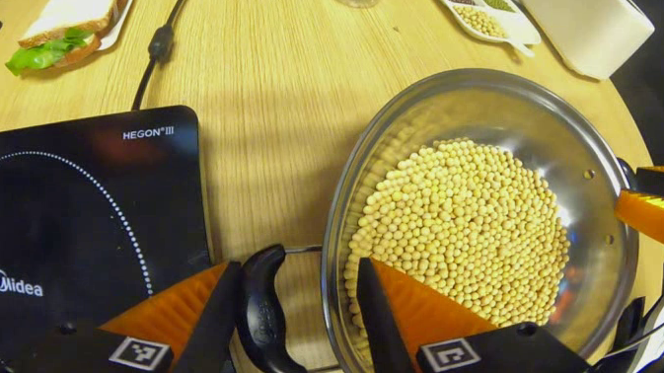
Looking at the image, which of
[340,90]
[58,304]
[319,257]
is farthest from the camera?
[340,90]

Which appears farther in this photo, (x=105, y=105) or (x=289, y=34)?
(x=289, y=34)

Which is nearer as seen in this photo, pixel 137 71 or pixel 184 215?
pixel 184 215

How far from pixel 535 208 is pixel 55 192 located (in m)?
0.349

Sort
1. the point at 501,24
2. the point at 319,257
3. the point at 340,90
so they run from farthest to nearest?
the point at 501,24 > the point at 340,90 > the point at 319,257

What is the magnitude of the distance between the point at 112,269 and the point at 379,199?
16.8cm

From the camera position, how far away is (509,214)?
22.6cm

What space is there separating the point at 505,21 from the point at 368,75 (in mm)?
251

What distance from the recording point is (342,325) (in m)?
0.131

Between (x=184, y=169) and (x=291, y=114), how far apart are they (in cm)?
10.2

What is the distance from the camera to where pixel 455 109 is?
0.206 metres

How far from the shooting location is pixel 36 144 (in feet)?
0.473

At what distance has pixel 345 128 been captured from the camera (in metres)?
0.239

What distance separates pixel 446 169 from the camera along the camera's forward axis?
0.227 meters

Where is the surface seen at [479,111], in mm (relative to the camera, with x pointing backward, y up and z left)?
(-215, 59, -114)

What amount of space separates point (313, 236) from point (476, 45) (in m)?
0.303

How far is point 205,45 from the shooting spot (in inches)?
9.56

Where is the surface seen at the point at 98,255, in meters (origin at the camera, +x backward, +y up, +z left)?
(-0.133, -0.049, 0.122)

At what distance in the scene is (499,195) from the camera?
9.01 inches

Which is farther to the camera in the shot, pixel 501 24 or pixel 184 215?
pixel 501 24

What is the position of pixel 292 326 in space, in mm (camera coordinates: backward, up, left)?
(-186, -104, 22)

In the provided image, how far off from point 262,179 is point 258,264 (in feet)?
0.276

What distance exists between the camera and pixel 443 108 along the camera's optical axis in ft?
0.655
